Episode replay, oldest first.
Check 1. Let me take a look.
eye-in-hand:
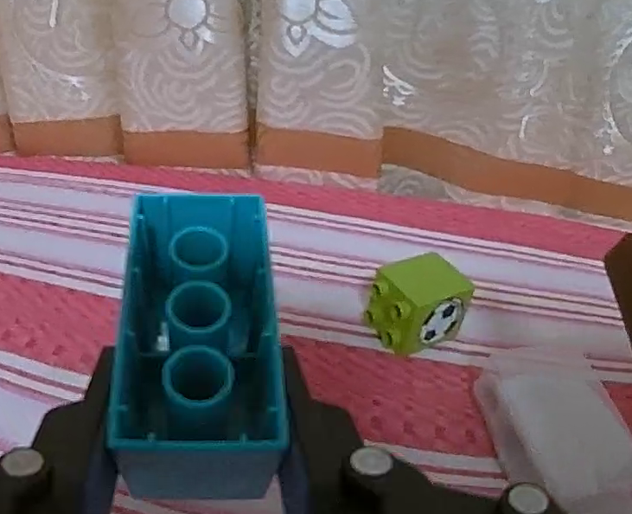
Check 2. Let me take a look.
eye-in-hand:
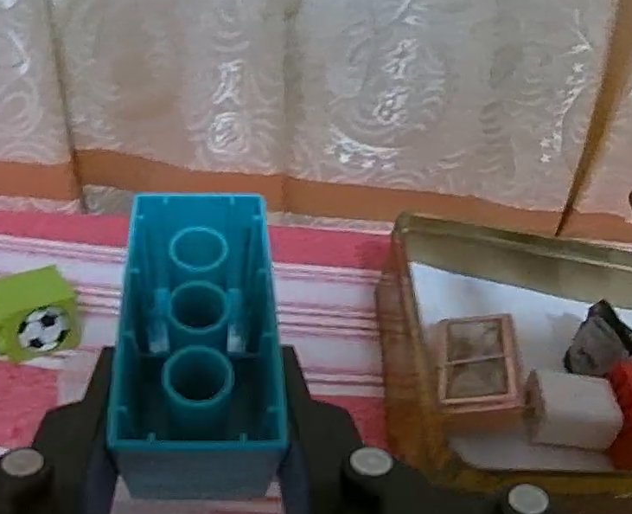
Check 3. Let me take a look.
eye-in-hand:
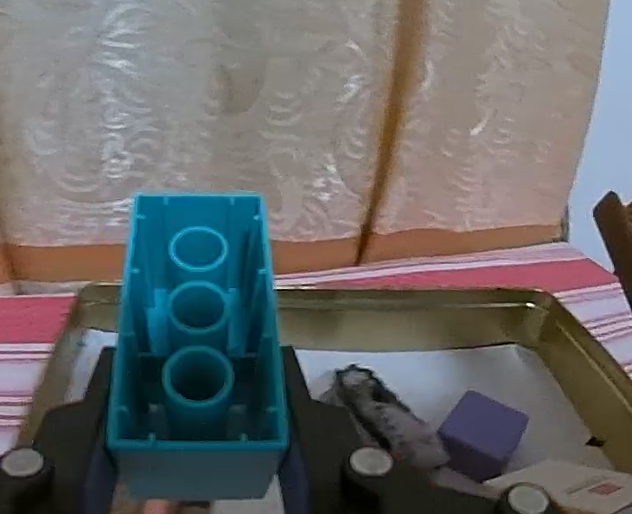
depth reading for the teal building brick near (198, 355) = 9.3 cm
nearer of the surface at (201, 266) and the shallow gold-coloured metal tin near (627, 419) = The surface at (201, 266)
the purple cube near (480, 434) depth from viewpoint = 23.7 cm
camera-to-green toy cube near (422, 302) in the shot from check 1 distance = 22.8 cm
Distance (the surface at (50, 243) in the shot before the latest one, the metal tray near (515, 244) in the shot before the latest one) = 31.0 cm
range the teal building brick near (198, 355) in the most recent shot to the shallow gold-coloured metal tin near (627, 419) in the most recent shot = 25.1 cm
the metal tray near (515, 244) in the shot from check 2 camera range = 33.9 cm
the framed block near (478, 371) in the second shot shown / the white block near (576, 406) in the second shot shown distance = 5.4 cm
